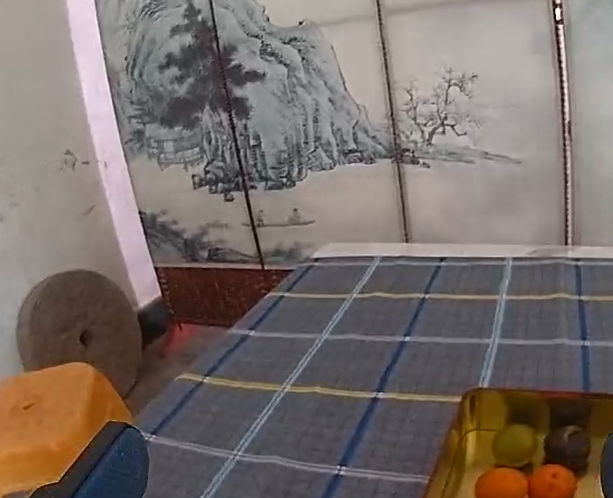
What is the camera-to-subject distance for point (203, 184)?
5.667 ft

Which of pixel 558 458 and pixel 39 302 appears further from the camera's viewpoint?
pixel 39 302

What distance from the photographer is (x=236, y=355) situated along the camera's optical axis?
648mm

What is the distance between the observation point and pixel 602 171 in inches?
39.03

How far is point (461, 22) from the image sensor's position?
1.10 m

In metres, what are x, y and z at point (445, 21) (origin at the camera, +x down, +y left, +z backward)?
(-0.530, -0.308, -1.138)

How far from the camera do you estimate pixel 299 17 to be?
1368mm

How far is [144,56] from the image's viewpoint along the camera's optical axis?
1630 millimetres

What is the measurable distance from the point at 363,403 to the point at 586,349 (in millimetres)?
249

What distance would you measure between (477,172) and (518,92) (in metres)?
0.23

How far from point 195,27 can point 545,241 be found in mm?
1156

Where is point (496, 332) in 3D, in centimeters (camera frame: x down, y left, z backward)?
(9.6, -21.9, -59.0)

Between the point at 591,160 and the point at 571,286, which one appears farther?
the point at 591,160

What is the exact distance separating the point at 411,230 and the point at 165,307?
1.06 meters

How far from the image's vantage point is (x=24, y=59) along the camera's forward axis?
1.53 meters

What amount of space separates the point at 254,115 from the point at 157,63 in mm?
393

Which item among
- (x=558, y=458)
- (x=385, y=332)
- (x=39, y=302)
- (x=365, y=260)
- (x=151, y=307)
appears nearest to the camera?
(x=558, y=458)

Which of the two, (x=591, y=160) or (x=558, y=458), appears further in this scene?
(x=591, y=160)

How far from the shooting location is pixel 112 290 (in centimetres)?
180.2

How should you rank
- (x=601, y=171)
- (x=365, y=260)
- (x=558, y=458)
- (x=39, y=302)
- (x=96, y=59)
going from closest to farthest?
1. (x=558, y=458)
2. (x=365, y=260)
3. (x=601, y=171)
4. (x=39, y=302)
5. (x=96, y=59)

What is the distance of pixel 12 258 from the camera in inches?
60.76

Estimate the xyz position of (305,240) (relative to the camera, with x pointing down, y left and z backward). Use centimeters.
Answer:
(-2.7, 0.4, -163.8)

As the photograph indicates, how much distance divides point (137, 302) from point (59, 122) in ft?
2.45
